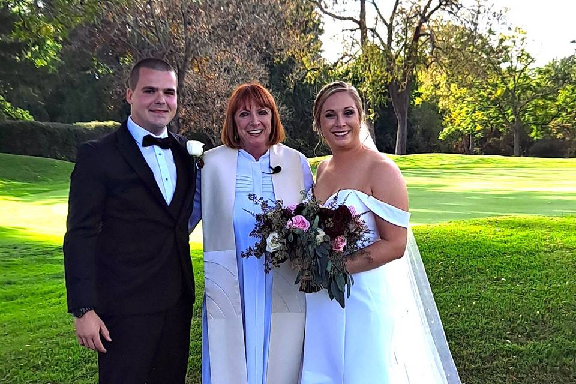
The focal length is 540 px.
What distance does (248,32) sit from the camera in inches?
763

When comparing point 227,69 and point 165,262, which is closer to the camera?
point 165,262

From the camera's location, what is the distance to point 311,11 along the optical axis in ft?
69.2

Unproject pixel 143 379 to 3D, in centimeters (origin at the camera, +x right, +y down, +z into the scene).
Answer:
(-78, 101, 291)

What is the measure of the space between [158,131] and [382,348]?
1.74 metres

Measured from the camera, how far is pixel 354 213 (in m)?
2.68

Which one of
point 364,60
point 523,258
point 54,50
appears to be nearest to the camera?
point 523,258

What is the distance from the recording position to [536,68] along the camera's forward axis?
3834 cm

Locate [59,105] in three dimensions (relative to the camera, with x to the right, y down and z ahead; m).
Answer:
(-14.02, -5.29, 33.19)

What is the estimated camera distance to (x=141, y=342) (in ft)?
9.51

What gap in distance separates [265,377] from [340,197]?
115 cm

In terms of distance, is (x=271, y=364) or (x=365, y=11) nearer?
(x=271, y=364)

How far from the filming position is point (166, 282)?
9.64ft

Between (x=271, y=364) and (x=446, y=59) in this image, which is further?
(x=446, y=59)

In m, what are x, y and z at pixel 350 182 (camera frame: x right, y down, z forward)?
(0.35, -0.05, 3.04)

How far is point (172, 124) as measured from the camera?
21.2 m

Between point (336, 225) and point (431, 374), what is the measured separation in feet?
4.77

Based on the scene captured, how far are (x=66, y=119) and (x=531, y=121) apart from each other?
31251 mm

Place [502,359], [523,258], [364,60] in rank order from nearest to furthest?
[502,359]
[523,258]
[364,60]

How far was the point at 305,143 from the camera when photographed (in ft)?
111

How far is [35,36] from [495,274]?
7.23 m

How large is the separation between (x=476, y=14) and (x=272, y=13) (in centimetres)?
1002

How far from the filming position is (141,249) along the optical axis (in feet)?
9.34
